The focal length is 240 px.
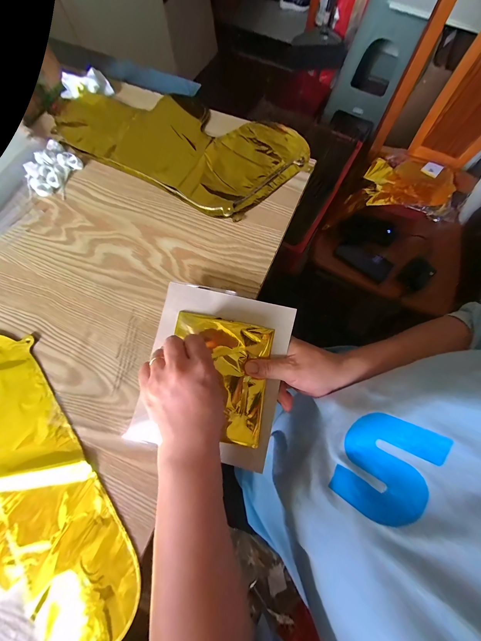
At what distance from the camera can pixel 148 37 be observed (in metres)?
1.131

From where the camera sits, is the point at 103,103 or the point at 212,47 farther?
the point at 212,47

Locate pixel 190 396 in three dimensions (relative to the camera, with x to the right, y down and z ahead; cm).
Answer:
(-4.3, 6.5, 20.5)

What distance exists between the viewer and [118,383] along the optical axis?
0.302 metres

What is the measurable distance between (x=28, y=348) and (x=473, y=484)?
1.506 feet

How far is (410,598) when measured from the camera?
127mm

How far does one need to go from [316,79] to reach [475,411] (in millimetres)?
2139

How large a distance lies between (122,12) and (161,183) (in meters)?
1.385

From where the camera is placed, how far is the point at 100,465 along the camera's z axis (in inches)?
10.88

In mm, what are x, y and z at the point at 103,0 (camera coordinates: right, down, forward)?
(-585, -1369, 1017)

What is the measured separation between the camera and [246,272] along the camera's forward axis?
0.342 meters

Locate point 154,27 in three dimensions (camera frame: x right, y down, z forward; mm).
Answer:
(-393, -1344, 1089)

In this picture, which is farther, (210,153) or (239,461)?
(210,153)

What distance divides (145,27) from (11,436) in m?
1.704

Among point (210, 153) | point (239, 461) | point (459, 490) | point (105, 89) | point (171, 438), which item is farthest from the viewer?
point (105, 89)

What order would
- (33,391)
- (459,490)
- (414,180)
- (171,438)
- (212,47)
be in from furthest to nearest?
(212,47) → (414,180) → (33,391) → (171,438) → (459,490)

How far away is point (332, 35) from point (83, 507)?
2.180 meters

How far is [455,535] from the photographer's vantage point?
0.135 metres

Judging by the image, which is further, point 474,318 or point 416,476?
point 474,318

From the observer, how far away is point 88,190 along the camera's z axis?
39.1 centimetres

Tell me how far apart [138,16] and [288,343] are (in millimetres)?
1658

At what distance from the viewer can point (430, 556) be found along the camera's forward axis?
0.134 metres

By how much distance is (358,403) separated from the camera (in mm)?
224
